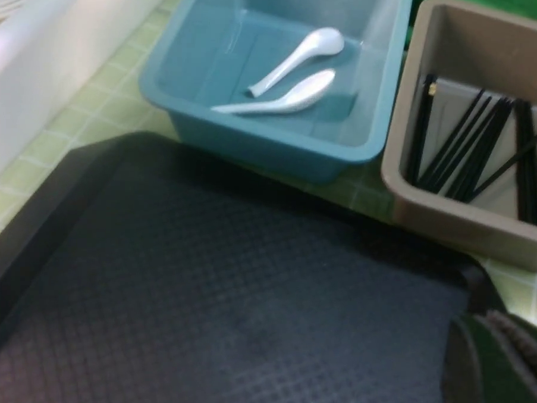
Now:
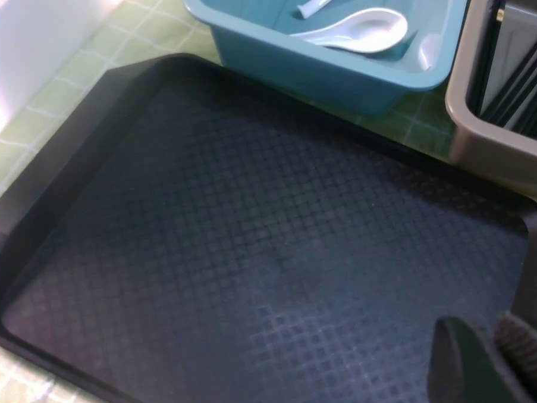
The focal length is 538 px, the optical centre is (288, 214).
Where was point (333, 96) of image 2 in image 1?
[284, 166]
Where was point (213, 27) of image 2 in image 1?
[170, 112]
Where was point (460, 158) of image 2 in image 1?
[401, 220]
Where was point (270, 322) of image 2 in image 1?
[230, 383]
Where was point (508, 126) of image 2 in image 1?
[442, 192]
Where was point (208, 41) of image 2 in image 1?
[166, 122]
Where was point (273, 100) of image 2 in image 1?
[229, 172]
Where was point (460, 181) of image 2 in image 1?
[404, 240]
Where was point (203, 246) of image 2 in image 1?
[164, 312]
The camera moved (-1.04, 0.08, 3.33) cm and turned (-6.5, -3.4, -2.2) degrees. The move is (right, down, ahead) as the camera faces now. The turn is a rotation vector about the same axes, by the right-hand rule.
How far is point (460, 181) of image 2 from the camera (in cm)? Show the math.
Match in image 1: (404, 240)
Lens distortion: small
With the camera's turn undone = (404, 240) rotated by (6.5, 3.4, 2.2) degrees = (438, 184)
Disparity in x = 438 − 460 = -22 px
Pixels from centre = 438 − 288 = 150 px
Depth = (focal length × move right − pixels from centre × move ahead) ÷ disparity = (538 × (-1.04) − 150 × 3.33) ÷ (-22) = (-559.52 − 499.5) ÷ (-22) = -1059.02 ÷ (-22) = 48.1 cm
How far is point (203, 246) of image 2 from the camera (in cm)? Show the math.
Match in image 1: (164, 312)
Lens distortion: small
With the camera's turn undone = (164, 312) rotated by (6.5, 3.4, 2.2) degrees = (196, 245)
Disparity in x = 196 − 203 = -7 px, too small to triangulate
Depth by eye ≈ 44.1 cm
